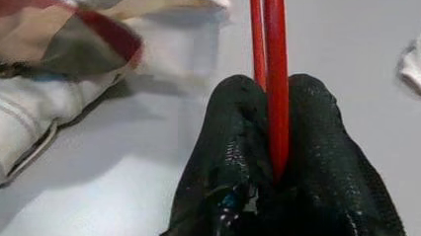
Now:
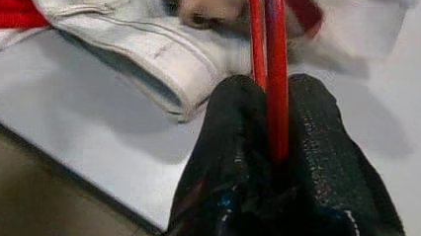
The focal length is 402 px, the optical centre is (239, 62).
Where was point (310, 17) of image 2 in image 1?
[128, 44]
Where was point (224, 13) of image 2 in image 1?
[27, 56]
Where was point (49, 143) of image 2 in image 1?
out of view
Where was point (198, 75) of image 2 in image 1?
[7, 130]
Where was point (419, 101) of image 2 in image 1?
hidden
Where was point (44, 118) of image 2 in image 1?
out of view
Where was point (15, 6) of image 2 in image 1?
out of view
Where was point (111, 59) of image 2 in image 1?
out of view
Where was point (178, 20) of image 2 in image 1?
out of view
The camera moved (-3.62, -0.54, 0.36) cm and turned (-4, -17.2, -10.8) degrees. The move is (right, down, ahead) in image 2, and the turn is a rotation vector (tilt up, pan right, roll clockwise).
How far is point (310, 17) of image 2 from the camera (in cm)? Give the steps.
Same point in image 1: (128, 44)
Lens distortion: small
With the camera's turn undone = (128, 44) rotated by (4, 17.2, 10.8) degrees = (258, 8)
Shift in x = 258 - 310 = -52 px
Pixels from centre = 258 - 239 = 19 px
Depth = (focal length * move right - pixels from centre * move ahead) / shift = (402 * (-3.62) - 19 * 0.36) / (-52) = (-1455.24 - 6.84) / (-52) = -1462.08 / (-52) = 28.1 cm
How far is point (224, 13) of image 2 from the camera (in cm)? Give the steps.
Same point in image 1: (27, 56)
Lens distortion: small
With the camera's turn undone = (27, 56) rotated by (4, 17.2, 10.8) degrees = (169, 5)
Shift in x = 169 - 224 = -55 px
Pixels from centre = 169 - 239 = -70 px
Depth = (focal length * move right - pixels from centre * move ahead) / shift = (402 * (-3.62) - (-70) * 0.36) / (-55) = (-1455.24 - (-25.2)) / (-55) = -1430.04 / (-55) = 26.0 cm
